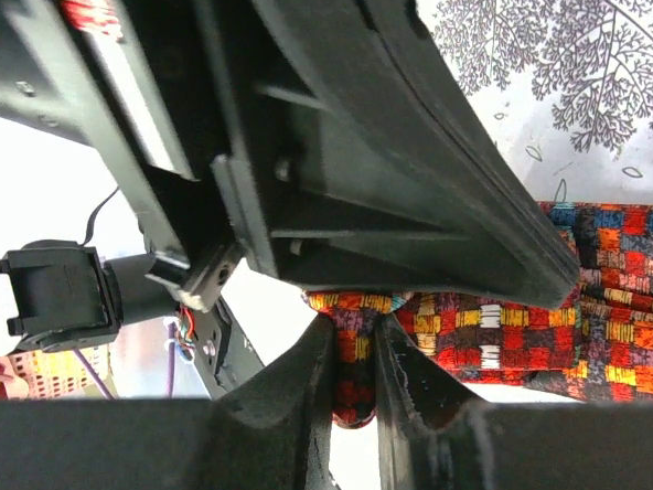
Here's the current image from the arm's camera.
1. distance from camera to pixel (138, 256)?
About 45.7 centimetres.
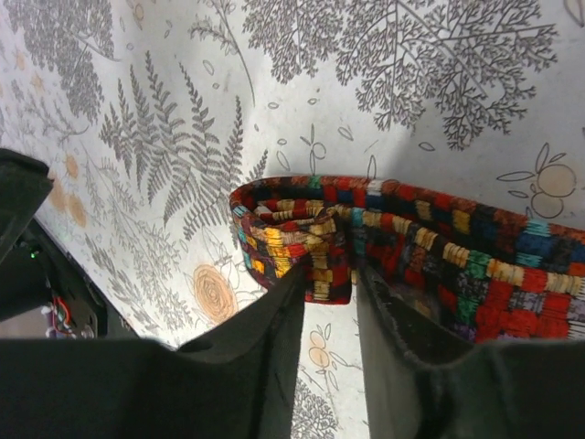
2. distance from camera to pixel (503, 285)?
About 10.4 centimetres.
